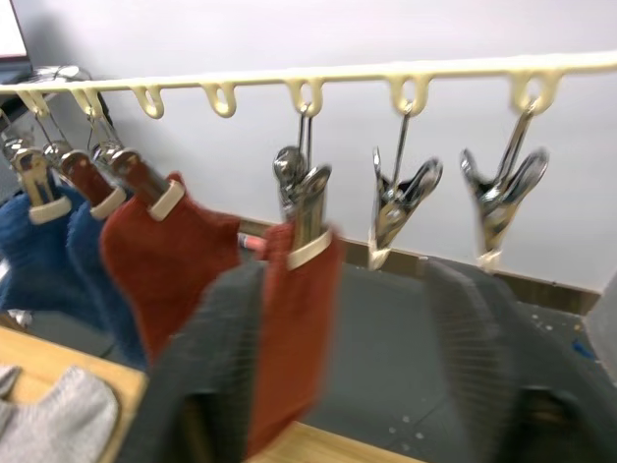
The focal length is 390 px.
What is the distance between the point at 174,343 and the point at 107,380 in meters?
0.33

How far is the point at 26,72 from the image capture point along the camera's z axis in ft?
3.17

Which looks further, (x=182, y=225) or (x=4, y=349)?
(x=4, y=349)

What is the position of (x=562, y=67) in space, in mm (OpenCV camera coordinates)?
(85, -55, 126)

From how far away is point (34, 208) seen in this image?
239mm

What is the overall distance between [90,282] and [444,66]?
0.806ft

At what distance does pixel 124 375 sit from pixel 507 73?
0.37 m

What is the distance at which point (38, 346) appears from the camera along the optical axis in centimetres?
36.9

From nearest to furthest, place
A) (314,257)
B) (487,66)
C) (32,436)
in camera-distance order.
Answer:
(487,66) → (314,257) → (32,436)

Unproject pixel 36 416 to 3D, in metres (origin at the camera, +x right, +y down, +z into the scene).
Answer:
(-0.229, 0.156, 0.322)

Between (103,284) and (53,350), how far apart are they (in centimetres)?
16.8

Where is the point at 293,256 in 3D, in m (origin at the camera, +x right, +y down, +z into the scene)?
(-0.008, 0.013, 0.197)

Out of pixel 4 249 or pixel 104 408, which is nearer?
pixel 4 249

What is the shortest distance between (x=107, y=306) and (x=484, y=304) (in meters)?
0.27

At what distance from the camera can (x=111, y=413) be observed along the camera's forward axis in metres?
0.32

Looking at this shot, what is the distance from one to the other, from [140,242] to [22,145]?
0.09m

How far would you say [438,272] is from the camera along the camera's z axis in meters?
0.09

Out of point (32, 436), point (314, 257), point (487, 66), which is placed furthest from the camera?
point (32, 436)

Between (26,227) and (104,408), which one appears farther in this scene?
(104,408)

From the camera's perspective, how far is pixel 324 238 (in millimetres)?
215

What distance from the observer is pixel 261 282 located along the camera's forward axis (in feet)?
0.29

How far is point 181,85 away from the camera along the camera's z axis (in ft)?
0.60

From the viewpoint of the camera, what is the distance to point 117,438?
0.31 m
